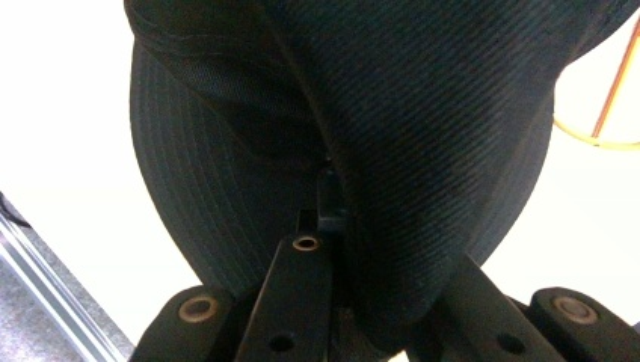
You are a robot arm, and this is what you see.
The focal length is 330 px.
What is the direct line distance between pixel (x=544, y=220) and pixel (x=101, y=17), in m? 0.363 metres
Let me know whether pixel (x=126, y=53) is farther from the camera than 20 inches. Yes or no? No
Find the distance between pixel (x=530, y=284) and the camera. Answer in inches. 10.2 inches
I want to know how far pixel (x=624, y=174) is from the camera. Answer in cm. 24.6 centimetres
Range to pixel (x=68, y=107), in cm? 24.0 centimetres
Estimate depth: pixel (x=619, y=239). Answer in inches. 10.0 inches
